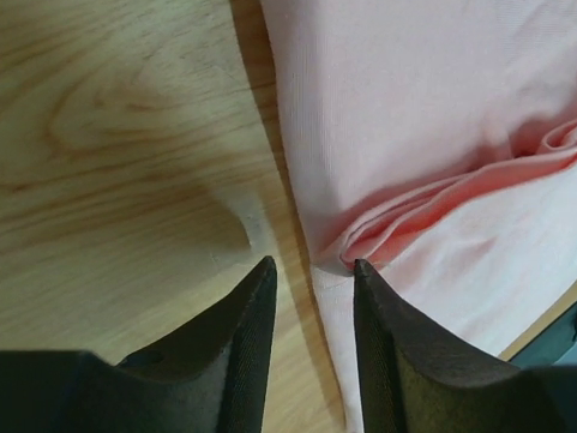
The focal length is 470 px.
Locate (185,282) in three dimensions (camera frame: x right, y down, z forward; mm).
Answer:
(-32, 20, 147)

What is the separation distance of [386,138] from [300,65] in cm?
3.8

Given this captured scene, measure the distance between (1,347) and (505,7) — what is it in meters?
0.171

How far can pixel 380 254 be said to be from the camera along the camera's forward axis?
0.515 feet

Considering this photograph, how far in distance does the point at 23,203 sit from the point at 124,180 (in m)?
0.022

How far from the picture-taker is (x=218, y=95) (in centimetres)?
11.8

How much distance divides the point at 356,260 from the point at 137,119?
7.8cm

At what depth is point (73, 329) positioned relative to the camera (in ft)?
0.439

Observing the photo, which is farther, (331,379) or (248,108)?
(331,379)

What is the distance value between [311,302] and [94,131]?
0.370 feet

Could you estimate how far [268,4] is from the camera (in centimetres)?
10.5

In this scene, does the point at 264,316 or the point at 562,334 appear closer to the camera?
the point at 264,316

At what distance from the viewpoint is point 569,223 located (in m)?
0.257

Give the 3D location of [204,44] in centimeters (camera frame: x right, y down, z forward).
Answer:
(-1.9, -4.0, 10.9)

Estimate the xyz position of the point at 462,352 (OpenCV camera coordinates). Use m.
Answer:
(0.031, 0.024, 0.082)

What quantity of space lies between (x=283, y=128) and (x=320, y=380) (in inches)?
5.90

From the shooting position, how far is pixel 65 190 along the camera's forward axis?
111 millimetres

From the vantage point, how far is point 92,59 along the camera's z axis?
0.099 m

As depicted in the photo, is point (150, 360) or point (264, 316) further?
point (264, 316)

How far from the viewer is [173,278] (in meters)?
0.143

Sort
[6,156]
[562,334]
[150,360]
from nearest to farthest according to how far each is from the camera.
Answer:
[150,360]
[6,156]
[562,334]

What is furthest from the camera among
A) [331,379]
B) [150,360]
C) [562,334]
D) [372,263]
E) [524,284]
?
[562,334]

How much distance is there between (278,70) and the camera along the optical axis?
4.58 inches
